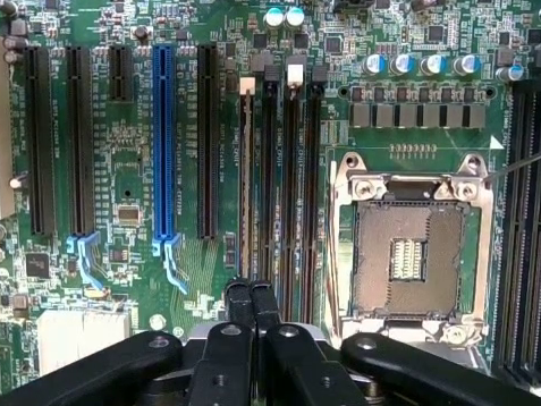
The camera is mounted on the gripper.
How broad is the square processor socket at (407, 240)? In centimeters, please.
About 4.8 cm, judging by the image.
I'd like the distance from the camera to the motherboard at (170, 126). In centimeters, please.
Roughly 20.5 cm from the viewpoint.
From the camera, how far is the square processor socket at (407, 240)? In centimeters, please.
The depth is 21.1 cm.
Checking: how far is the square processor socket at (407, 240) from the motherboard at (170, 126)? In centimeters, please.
Roughly 12.4 cm.
